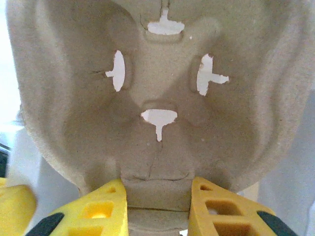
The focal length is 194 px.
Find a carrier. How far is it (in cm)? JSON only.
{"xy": [157, 78], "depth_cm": 11.9}
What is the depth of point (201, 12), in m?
0.090
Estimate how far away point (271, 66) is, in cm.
7.0
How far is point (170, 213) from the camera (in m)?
0.083
